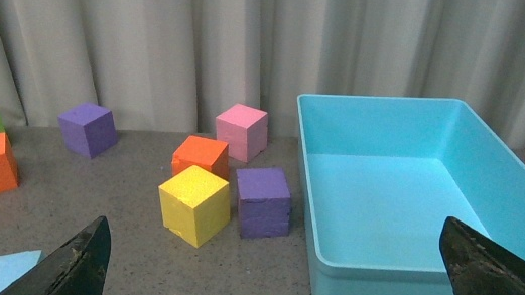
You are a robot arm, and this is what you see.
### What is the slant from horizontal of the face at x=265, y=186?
1°

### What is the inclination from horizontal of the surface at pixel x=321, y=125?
85°

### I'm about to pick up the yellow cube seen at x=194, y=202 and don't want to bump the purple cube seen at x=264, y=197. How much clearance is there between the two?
1.1 centimeters

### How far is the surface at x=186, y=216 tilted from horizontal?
89°

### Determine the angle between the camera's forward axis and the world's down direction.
58°

